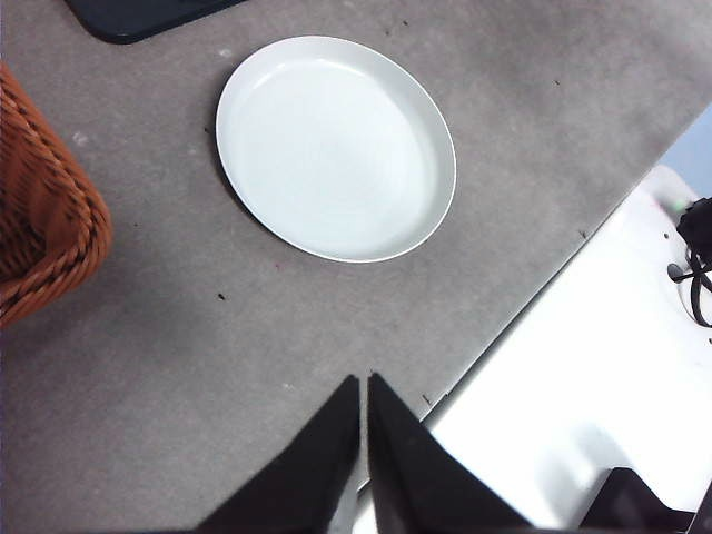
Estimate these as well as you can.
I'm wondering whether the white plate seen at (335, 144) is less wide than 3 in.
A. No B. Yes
A. No
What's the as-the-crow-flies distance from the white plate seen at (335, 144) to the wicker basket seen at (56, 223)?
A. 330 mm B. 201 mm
B. 201 mm
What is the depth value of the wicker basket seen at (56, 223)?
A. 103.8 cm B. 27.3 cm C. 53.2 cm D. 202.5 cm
B. 27.3 cm
